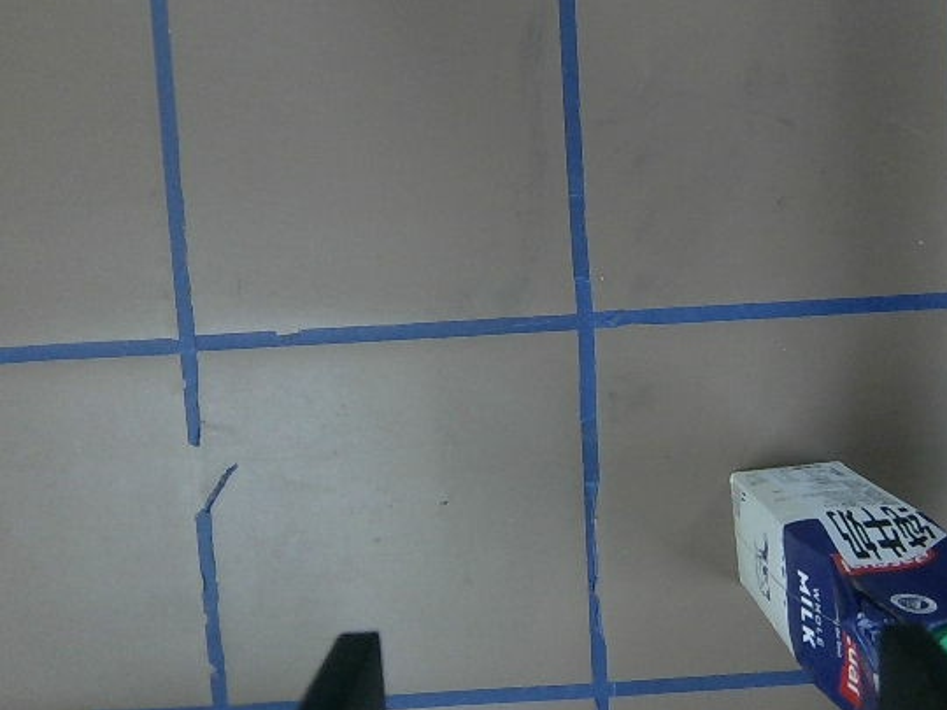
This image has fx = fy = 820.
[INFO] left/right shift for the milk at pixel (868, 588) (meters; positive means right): 0.118
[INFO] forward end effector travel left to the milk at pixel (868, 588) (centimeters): 18.5
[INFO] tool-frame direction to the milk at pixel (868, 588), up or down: down
